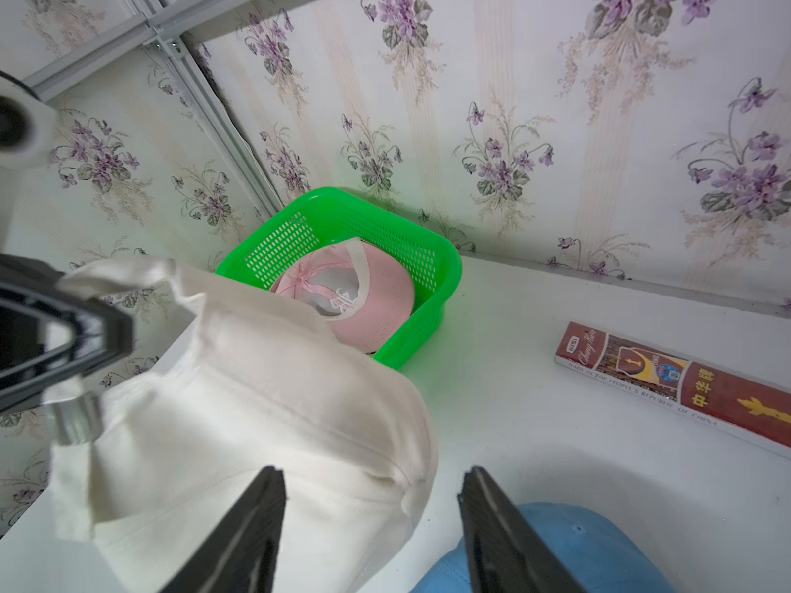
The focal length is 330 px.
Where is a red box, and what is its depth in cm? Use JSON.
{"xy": [696, 379], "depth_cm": 31.4}
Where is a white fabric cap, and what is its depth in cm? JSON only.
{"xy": [265, 394], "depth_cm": 14.0}
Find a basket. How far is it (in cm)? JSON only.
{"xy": [328, 217], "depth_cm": 62.7}
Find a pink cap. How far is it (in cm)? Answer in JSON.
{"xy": [347, 278], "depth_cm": 55.4}
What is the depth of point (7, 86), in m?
0.14
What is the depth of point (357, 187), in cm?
61.5
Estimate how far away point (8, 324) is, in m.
0.14
